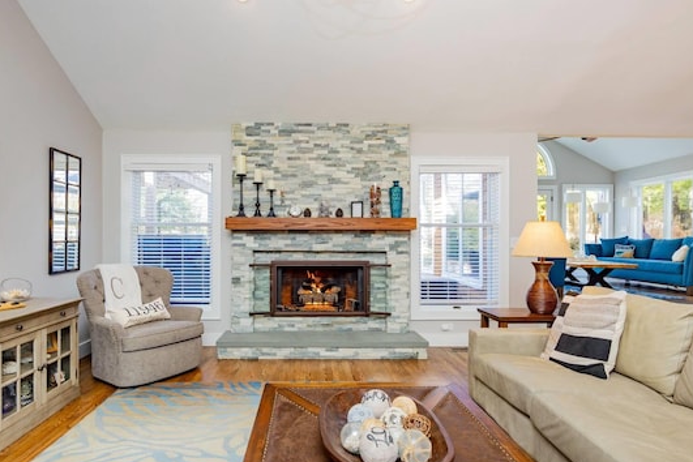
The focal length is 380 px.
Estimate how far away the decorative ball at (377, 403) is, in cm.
166.8
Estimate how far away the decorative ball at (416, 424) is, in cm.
152.1
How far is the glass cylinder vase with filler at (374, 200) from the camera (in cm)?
419.1
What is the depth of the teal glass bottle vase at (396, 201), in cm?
418.4
